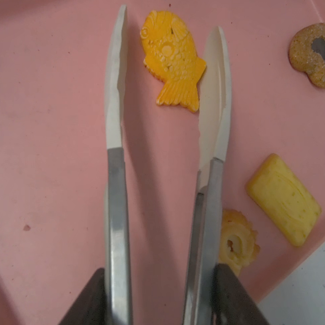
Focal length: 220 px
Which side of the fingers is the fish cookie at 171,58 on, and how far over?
Roughly 12 millimeters to the right for the fish cookie at 171,58.
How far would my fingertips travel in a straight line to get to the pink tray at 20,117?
111 millimeters away.
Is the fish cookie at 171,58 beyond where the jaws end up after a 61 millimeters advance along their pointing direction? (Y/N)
Y.
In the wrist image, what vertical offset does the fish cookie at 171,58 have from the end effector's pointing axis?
Looks like 74 millimeters up.
